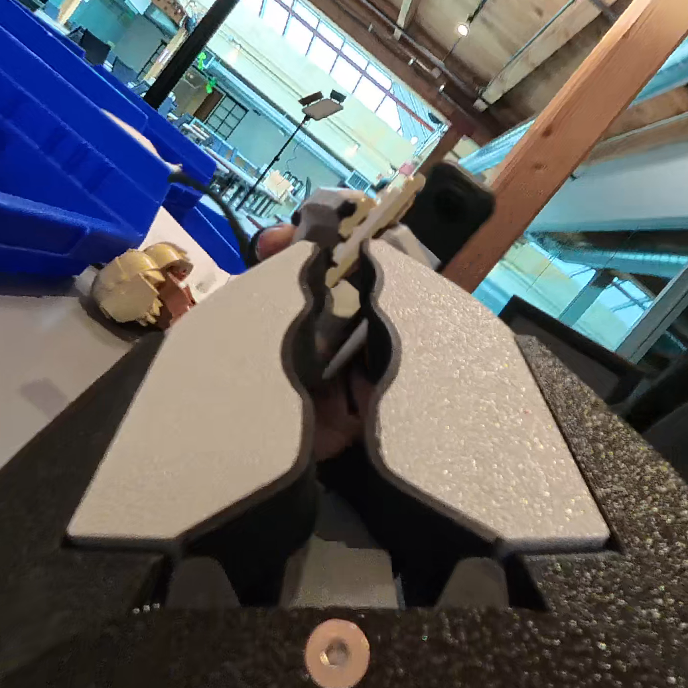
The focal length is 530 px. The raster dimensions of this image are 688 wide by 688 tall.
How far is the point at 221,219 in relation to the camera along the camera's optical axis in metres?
1.035

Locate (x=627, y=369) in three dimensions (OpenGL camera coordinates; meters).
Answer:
(0.428, -0.032, -0.813)

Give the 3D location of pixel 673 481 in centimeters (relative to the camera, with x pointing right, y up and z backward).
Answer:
(4.3, -1.7, -7.2)

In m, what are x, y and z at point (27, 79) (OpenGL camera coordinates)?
(-0.242, 0.204, -0.389)

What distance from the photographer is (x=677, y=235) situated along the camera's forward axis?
14.220 ft

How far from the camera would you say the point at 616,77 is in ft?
5.290

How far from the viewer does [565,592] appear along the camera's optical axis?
6.1 centimetres

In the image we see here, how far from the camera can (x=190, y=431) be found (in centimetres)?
7.8

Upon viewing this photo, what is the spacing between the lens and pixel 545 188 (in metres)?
1.685

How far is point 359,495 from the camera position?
15.05 inches

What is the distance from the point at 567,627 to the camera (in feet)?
0.185

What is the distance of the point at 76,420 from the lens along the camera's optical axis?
79 mm
